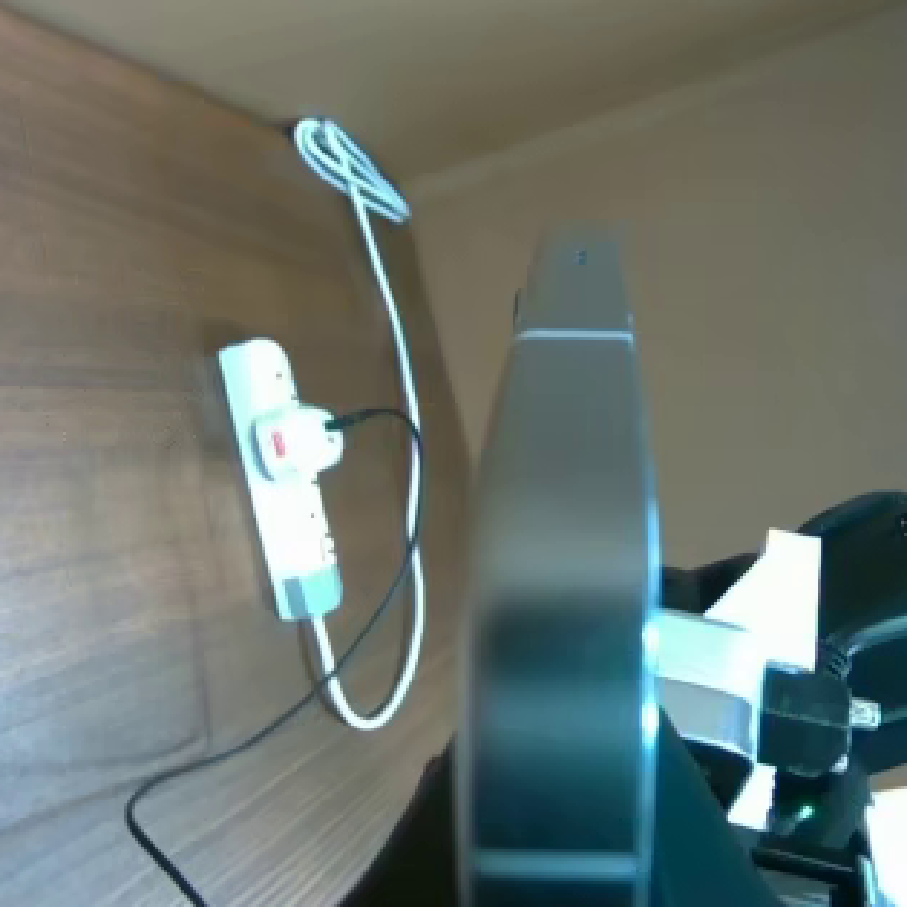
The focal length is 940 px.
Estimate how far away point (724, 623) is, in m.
0.163
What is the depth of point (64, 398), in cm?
52.0
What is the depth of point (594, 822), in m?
0.057
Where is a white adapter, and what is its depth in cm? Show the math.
Location: (289, 439)
Opposite edges: (266, 339), (327, 612)
Span in pixels = sqrt((327 - 266)**2 + (612 - 339)**2) = 280 px
Actual span ~ 20.4 cm
Depth = focal length * actual span / span in pixels = 940 * 20.4 / 280 = 68.5 cm
